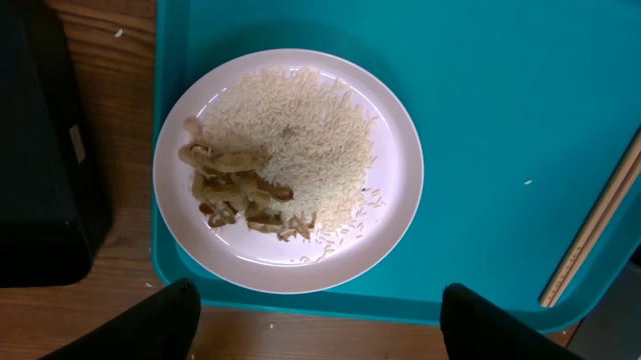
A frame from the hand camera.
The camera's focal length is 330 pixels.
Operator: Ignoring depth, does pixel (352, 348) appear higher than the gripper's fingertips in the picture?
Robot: No.
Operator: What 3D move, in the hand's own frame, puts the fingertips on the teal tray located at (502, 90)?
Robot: 13.1 cm to the right, 2.9 cm up, 16.8 cm forward.
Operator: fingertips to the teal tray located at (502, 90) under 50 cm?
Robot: Yes.
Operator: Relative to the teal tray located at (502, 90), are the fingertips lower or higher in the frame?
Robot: Lower.
